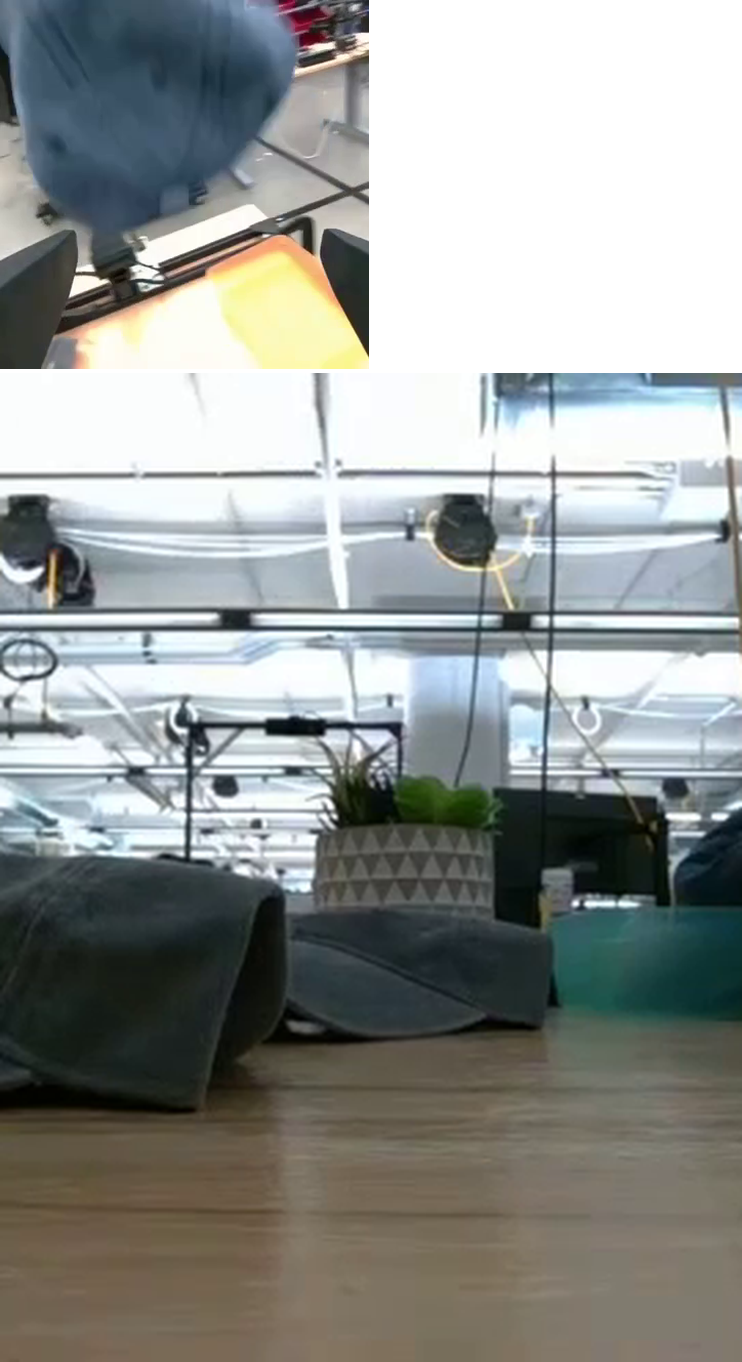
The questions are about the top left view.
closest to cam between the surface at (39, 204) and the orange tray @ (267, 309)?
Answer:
The orange tray @ (267, 309).
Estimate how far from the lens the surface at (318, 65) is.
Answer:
~241.7 centimeters.
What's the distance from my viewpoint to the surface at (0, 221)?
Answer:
~301.2 centimeters.
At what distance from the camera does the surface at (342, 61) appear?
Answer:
~243.3 centimeters.
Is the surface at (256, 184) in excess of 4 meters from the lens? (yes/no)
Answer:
No.
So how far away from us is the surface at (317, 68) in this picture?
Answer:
~241.2 centimeters.
